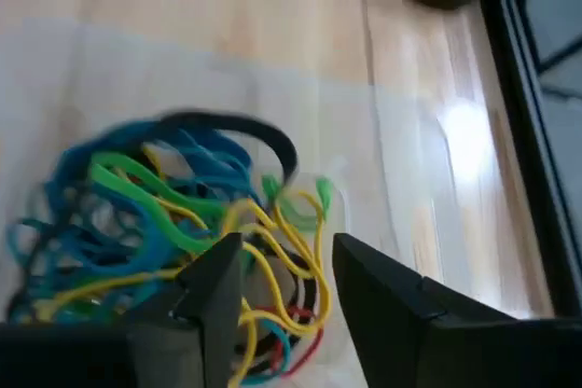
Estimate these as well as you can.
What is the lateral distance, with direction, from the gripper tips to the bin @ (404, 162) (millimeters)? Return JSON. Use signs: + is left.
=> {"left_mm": -95}
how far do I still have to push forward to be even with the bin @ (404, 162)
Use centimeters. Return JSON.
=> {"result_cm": 15.8}
